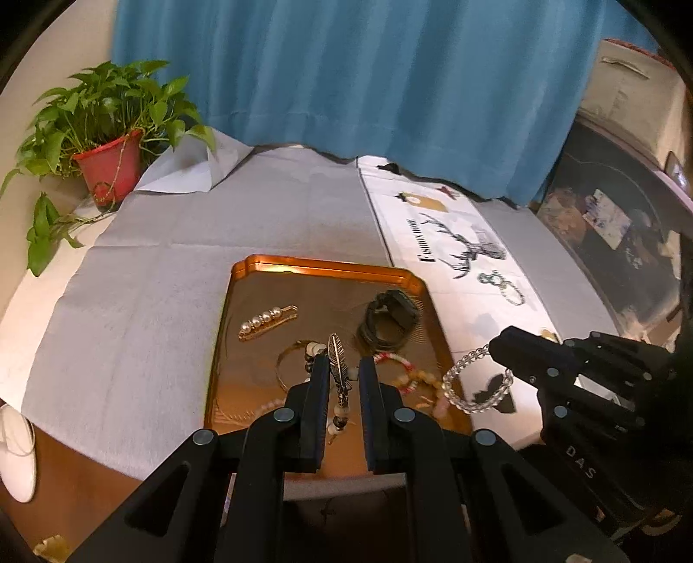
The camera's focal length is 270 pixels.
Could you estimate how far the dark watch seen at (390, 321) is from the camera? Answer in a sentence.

The estimated depth of the dark watch seen at (390, 321) from the camera is 30 centimeters.

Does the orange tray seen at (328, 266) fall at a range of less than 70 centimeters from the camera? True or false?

true

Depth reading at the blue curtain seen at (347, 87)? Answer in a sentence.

By my estimate, the blue curtain seen at (347, 87) is 47 centimeters from the camera.

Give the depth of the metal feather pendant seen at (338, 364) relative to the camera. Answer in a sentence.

Seen from the camera, the metal feather pendant seen at (338, 364) lies at a depth of 13 centimeters.

